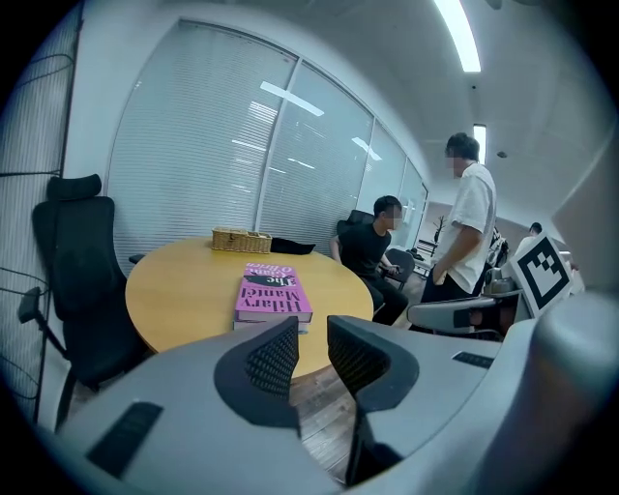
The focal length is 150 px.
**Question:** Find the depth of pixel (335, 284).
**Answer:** 587mm

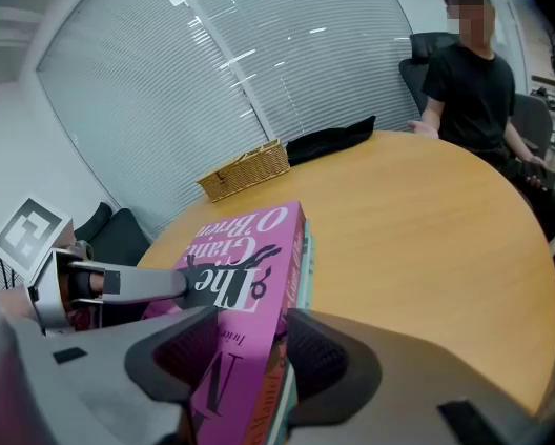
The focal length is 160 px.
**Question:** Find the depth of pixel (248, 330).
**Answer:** 90mm

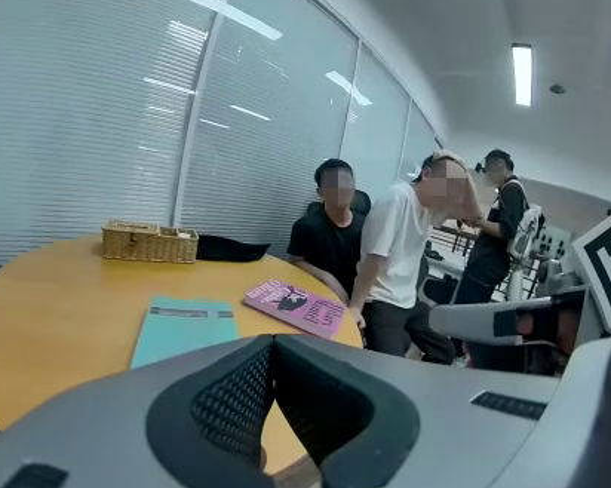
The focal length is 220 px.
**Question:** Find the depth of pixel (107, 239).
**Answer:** 492mm

